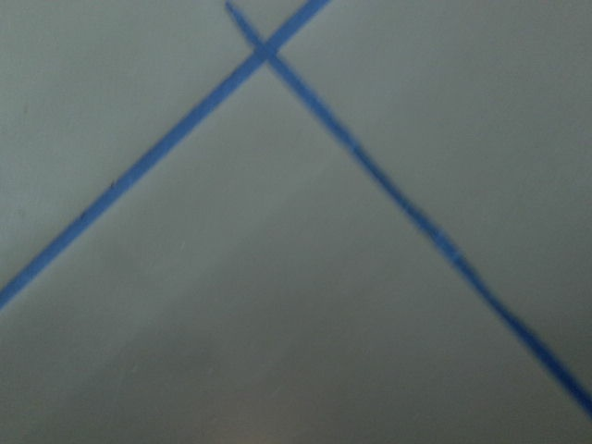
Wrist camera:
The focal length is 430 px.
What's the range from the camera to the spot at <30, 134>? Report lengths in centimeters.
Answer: 28.6 cm
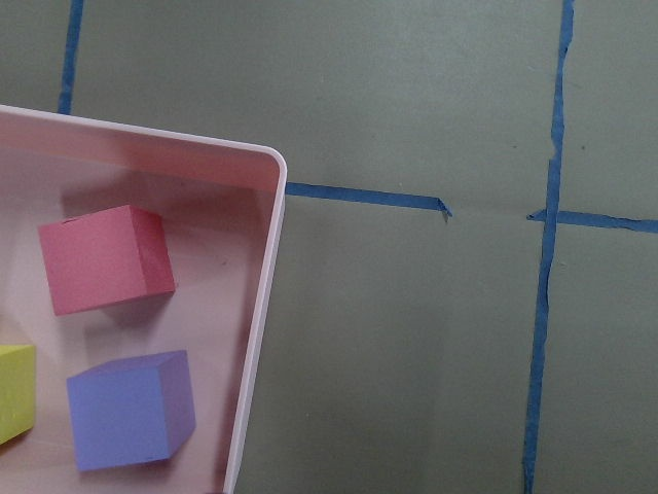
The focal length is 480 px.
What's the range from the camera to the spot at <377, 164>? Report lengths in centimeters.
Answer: 38.1 cm
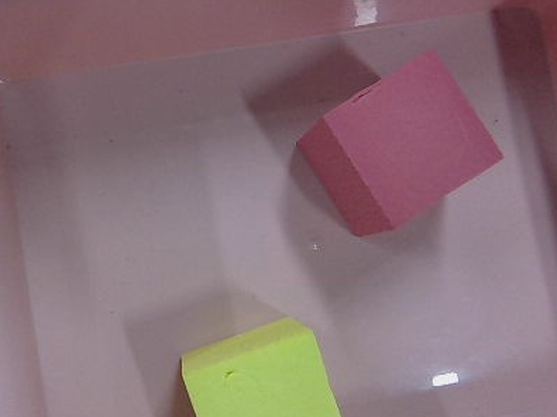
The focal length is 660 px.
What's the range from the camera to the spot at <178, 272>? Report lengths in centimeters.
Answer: 34.3 cm
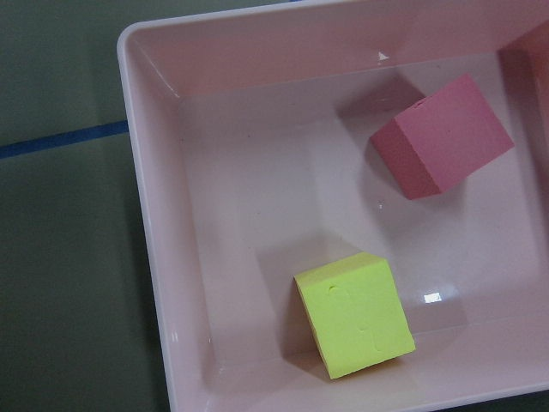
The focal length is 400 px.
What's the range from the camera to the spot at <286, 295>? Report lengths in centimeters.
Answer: 32.2 cm
